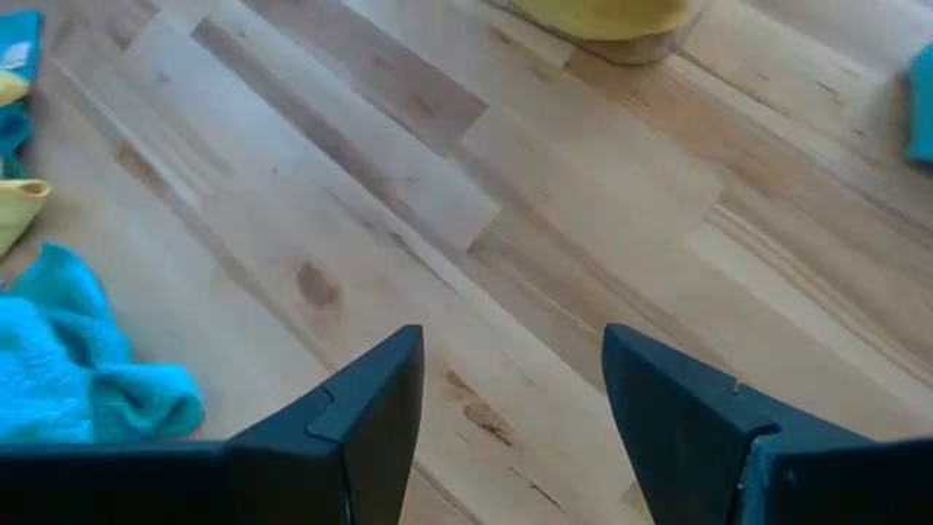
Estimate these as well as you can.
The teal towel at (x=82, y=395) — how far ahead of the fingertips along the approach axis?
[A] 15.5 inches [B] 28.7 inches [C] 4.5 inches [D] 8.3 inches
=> [C]
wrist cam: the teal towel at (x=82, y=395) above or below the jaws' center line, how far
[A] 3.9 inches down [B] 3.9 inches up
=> [A]
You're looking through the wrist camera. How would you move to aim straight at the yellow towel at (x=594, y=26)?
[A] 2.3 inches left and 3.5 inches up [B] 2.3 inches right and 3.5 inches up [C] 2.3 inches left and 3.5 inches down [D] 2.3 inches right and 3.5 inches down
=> [B]
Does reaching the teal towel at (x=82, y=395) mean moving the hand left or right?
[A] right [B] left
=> [B]
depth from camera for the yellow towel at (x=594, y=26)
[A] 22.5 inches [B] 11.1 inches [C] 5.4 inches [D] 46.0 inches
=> [B]
